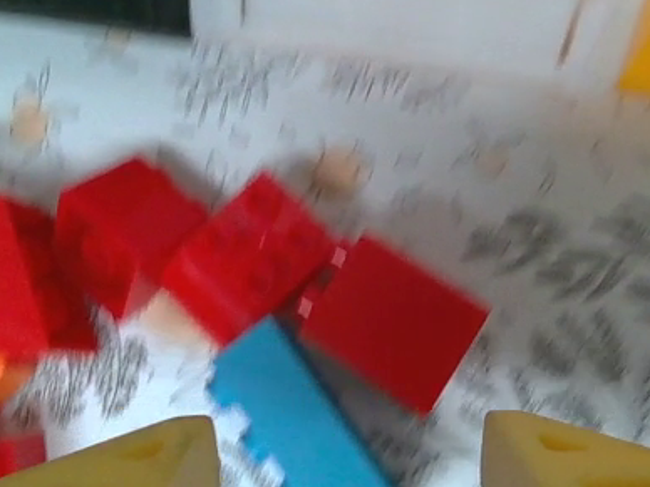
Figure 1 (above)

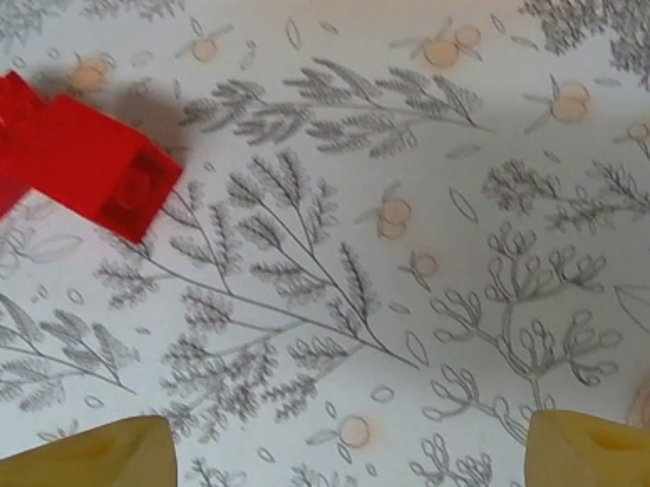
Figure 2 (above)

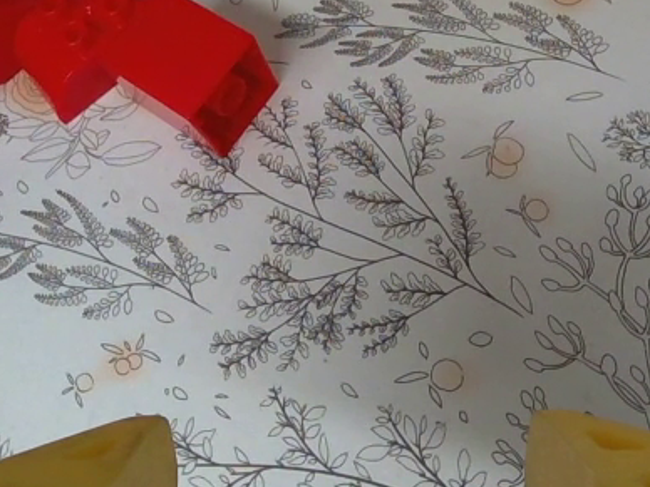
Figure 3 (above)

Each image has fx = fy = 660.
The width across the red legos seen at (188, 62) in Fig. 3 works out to 31 millimeters.
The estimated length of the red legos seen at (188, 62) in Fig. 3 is 49 millimeters.
